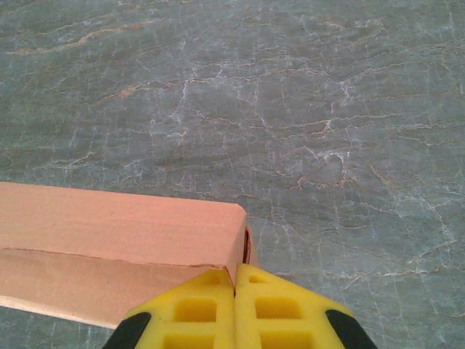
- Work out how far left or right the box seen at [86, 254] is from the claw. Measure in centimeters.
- Left 4.7 cm
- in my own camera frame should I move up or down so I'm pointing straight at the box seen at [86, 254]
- Up
